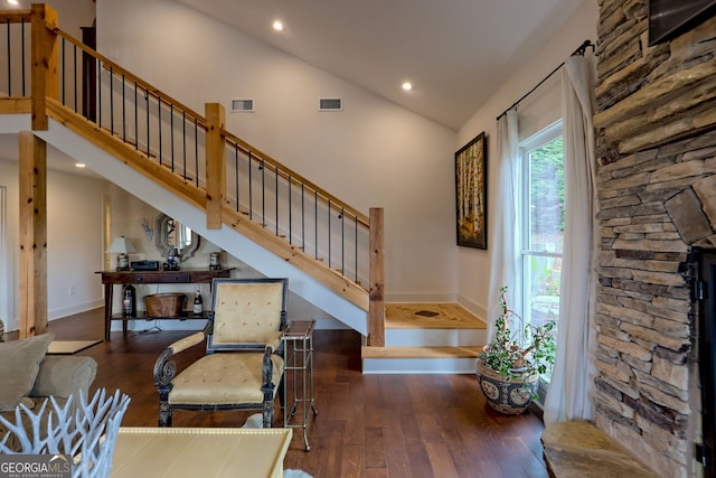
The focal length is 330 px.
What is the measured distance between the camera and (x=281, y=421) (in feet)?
8.25

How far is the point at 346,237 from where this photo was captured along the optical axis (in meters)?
4.93

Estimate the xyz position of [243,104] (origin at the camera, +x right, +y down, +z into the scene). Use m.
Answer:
(-1.67, -1.96, 4.85)

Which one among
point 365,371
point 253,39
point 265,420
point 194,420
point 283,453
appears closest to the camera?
point 283,453

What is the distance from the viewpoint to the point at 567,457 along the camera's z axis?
70.6 inches

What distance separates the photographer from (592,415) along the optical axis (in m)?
2.08

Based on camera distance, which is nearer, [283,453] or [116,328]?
[283,453]

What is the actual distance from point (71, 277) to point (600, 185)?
7553 mm

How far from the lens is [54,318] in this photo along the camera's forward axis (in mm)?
5410

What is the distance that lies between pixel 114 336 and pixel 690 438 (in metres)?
5.77

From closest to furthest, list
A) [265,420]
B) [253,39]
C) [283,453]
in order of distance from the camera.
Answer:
[283,453]
[265,420]
[253,39]

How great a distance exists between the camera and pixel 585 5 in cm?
219

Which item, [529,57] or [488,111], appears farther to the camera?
[488,111]

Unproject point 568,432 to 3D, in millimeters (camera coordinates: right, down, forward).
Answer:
(1255, 1152, 1976)

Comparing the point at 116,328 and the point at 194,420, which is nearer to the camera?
the point at 194,420

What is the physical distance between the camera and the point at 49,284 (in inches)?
213

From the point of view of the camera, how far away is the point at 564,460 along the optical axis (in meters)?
1.77

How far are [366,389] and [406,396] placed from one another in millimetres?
378

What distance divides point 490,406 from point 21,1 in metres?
7.92

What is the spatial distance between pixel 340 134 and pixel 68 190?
489cm

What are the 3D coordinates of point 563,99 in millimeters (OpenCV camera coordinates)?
(1370, -933, 2215)

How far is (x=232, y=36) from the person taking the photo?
479cm

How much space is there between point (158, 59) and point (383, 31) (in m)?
3.46
